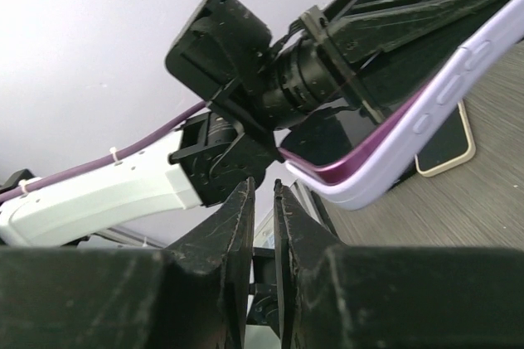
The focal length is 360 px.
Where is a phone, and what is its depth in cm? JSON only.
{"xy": [447, 152], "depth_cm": 44.6}
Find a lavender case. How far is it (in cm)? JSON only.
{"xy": [395, 142], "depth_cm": 11.1}
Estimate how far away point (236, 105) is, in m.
0.275
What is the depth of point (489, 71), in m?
0.462
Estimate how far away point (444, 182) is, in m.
0.441
